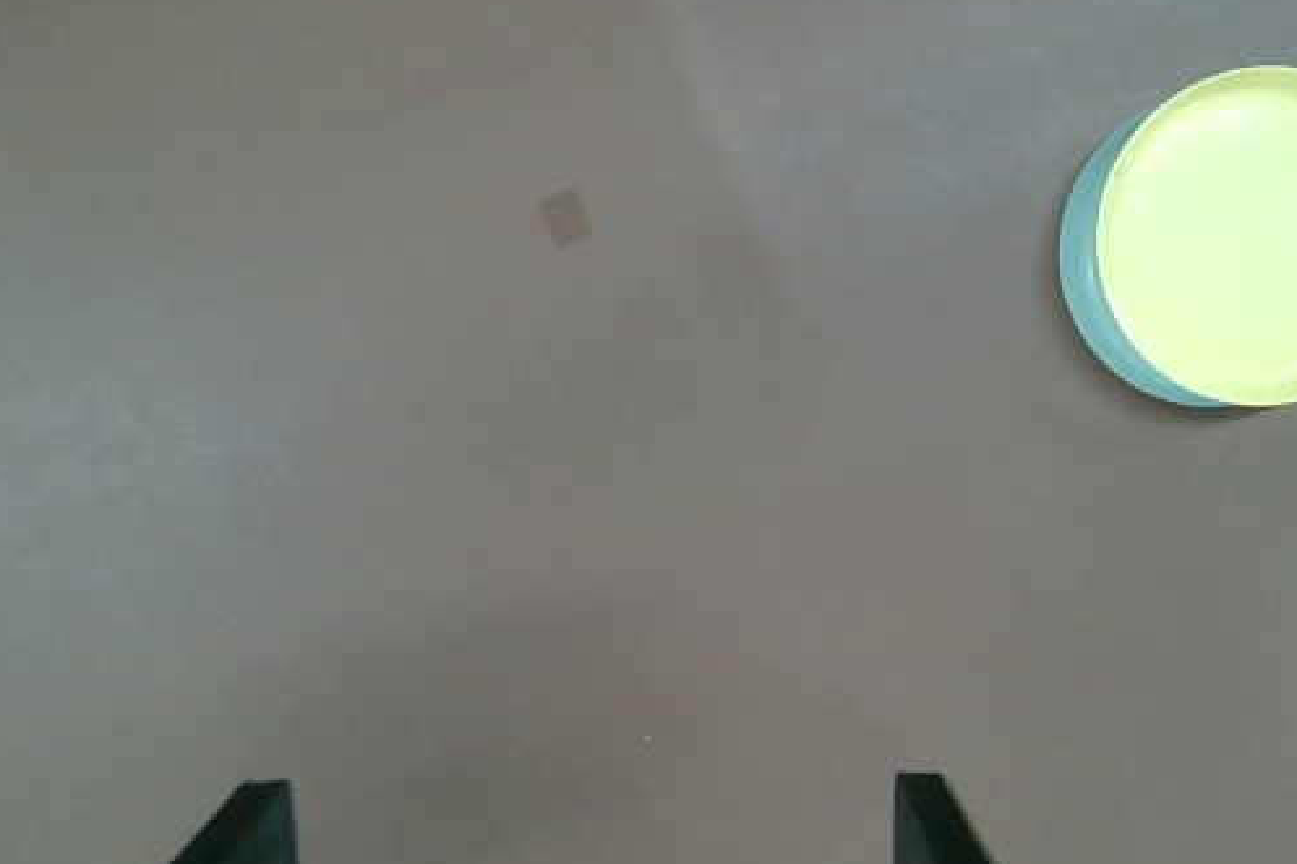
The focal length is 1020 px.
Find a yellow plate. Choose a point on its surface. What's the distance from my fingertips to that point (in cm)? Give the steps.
Where the fingertips would meet: at (599, 795), depth ≈ 16.4 cm
Yellow plate: at (1266, 225), depth ≈ 56.4 cm
Ahead = object depth - fingertip depth = 56.4 - 16.4 = 40.0 cm
Right of the fingertips ≈ 35.0 cm
Down from the fingertips ≈ -16.8 cm
Straight-line distance = √(ahead² + right² + down²) = √(40.0² + 35.0² + (-16.8)²) = 55.7 cm
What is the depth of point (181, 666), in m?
0.623
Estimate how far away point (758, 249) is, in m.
0.594
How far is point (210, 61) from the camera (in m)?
0.599
